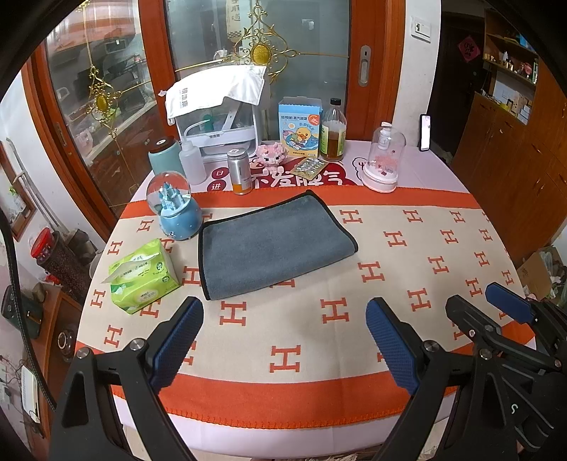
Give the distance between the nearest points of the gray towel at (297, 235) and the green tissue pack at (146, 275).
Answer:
~4.2 cm
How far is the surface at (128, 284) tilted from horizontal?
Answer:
~14 deg
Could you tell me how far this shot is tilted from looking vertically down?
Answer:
~41 deg
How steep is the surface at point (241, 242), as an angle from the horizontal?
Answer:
~1 deg
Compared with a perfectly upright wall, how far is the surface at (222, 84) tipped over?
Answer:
~49 deg
